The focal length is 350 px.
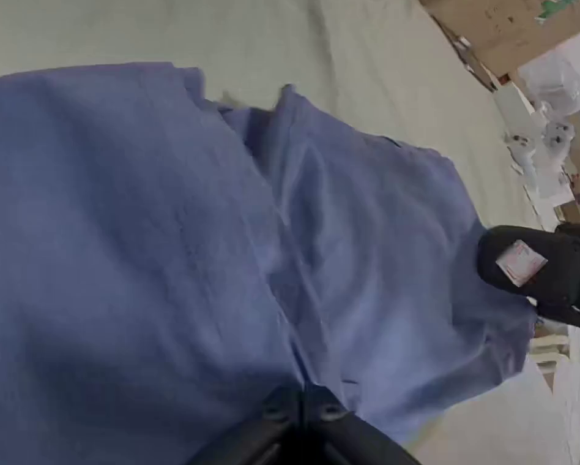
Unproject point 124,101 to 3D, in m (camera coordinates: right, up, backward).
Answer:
(-0.057, 0.045, -0.106)

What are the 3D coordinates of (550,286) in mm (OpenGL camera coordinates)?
(129, -26, -139)

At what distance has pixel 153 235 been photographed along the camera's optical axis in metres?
0.104

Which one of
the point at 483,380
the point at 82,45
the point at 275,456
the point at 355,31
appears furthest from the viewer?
the point at 355,31

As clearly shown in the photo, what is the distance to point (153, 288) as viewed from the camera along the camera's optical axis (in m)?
0.102

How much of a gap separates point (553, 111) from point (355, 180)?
1277 mm

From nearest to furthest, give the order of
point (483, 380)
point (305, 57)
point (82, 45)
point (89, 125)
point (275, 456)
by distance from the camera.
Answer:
point (275, 456) < point (89, 125) < point (82, 45) < point (483, 380) < point (305, 57)

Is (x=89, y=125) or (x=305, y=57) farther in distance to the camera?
(x=305, y=57)

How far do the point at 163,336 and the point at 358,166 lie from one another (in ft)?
0.432

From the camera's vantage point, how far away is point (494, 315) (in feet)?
0.541

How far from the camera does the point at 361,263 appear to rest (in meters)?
0.159

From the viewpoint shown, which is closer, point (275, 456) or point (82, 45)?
point (275, 456)

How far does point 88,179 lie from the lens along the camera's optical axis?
95 mm

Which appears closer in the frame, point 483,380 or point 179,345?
point 179,345

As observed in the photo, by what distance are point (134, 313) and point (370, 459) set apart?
3.01 inches

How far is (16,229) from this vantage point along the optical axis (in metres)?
0.080

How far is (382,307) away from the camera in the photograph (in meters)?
0.154

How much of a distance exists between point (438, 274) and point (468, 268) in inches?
0.74

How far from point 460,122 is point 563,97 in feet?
3.285

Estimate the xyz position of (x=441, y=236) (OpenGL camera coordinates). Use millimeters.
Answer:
(90, -2, -196)

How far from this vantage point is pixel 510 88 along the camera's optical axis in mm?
647

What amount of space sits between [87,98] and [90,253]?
0.051 m

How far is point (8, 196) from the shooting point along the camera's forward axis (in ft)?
0.265
